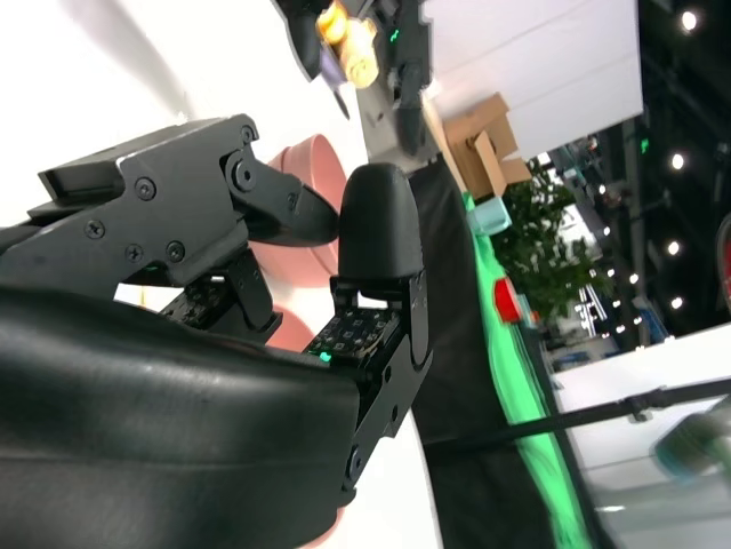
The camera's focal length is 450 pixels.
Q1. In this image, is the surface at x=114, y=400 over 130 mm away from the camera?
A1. No.

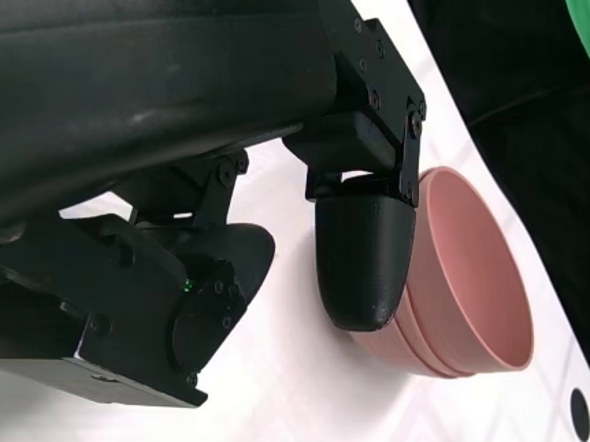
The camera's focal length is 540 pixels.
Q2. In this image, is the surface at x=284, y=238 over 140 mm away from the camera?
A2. Yes.

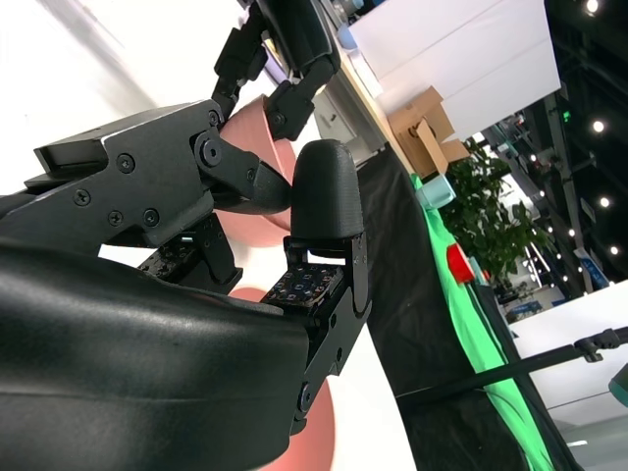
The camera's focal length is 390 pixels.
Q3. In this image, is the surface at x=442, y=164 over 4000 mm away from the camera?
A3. No.

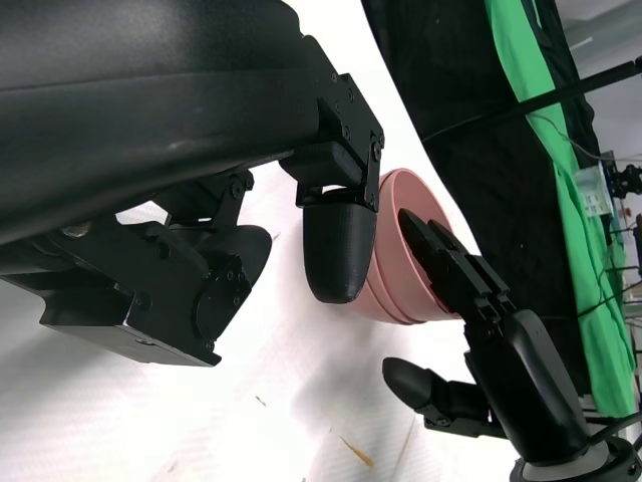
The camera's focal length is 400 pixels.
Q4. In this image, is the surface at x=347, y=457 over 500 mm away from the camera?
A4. No.

